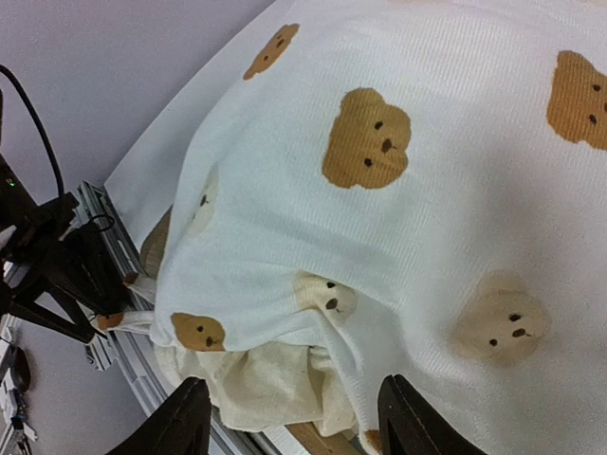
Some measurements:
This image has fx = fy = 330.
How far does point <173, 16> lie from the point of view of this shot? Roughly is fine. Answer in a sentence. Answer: The z-distance from the camera to point <173, 16> is 47 centimeters.
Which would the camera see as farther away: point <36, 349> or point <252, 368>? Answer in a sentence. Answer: In terms of distance to the camera, between point <36, 349> and point <252, 368> the larger belongs to point <36, 349>.
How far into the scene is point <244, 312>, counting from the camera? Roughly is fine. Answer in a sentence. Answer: Point <244, 312> lies at roughly 15 centimeters from the camera.
